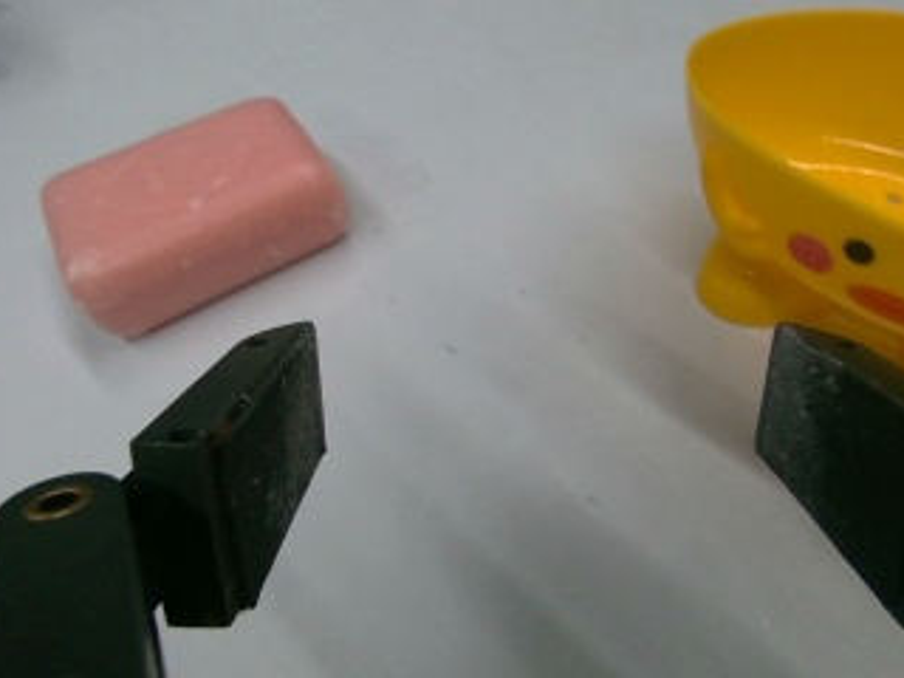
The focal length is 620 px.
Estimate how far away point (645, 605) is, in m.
0.12
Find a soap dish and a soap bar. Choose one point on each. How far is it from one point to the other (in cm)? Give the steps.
Soap dish: at (899, 185), depth ≈ 15.5 cm
Soap bar: at (196, 213), depth ≈ 16.4 cm
Gap in the image plane ≈ 18.3 cm
Depth gap = 16.4 − 15.5 = 0.9 cm
Distance = √(gap in the image plane² + depth gap²) = √(18.3² + 0.9²) = 18.3 cm
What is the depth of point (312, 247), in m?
0.18
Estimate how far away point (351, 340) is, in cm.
17.0
